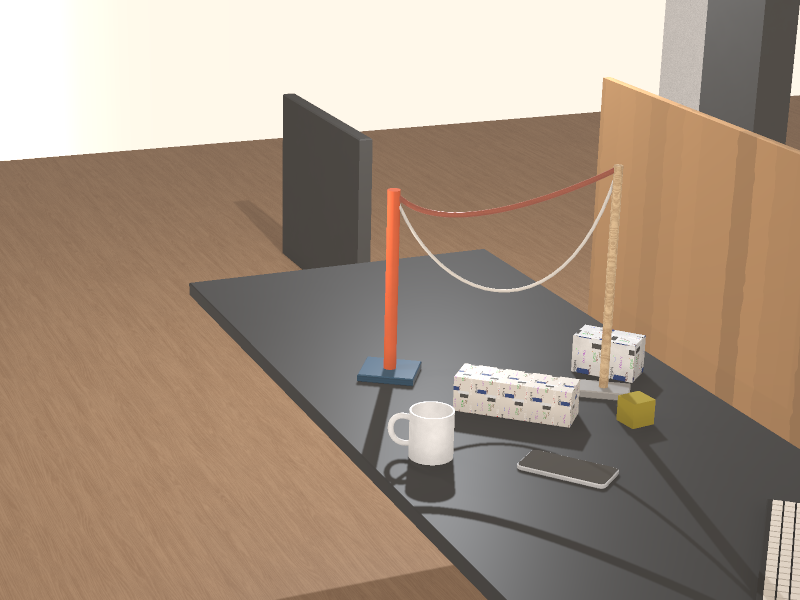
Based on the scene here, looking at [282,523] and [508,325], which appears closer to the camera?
[508,325]

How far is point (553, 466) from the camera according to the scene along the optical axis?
283.0 cm

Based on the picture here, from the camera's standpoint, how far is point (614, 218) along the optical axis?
3.03 metres

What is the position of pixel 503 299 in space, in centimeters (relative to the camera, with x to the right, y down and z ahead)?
(22.2, -0.1, 364.4)

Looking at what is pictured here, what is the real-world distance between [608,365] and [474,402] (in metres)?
0.27

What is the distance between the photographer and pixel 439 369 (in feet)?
10.67

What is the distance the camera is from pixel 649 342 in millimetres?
3926

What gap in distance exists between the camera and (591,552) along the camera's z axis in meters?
2.56

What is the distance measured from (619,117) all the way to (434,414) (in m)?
1.29

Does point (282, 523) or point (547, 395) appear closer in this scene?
point (547, 395)

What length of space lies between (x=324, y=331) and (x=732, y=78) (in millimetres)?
1451

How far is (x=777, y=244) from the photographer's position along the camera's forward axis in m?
3.43

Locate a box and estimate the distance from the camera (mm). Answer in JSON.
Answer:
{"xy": [516, 395], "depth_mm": 3016}

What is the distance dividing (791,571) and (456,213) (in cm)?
94.2

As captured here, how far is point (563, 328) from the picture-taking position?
3.48 metres

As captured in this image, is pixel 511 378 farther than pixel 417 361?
No

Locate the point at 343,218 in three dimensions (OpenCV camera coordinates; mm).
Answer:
(-181, -261, 5429)

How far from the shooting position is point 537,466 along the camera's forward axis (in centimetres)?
282.9
